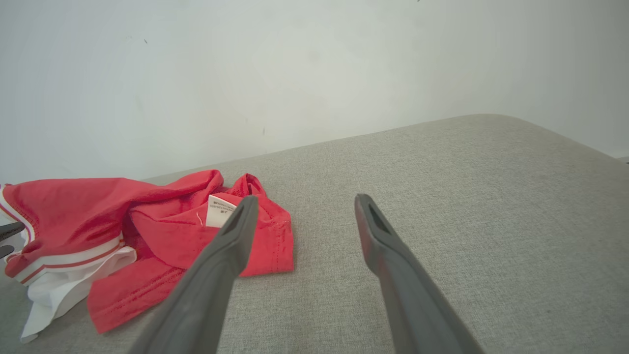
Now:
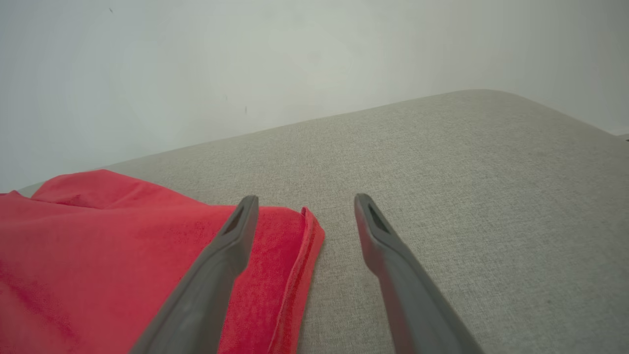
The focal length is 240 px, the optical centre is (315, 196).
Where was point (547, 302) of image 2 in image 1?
[547, 311]
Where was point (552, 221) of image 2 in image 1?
[552, 239]
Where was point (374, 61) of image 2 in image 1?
[385, 87]
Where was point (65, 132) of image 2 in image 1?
[96, 150]
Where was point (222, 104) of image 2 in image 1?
[242, 126]
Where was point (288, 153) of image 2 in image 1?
[307, 173]
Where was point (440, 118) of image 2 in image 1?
[448, 142]
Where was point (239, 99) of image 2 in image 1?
[258, 122]
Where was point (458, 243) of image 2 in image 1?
[465, 258]
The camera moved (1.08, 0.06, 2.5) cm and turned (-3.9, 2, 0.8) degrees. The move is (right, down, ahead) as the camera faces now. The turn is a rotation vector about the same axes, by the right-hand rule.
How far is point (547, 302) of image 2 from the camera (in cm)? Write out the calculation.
In image 1: (547, 311)
Lens distortion: too large to triangulate
Depth by eye ≈ 13.6 cm
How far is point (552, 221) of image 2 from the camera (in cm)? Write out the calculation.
In image 1: (552, 239)
Lens distortion: too large to triangulate
Depth by eye ≈ 17.2 cm
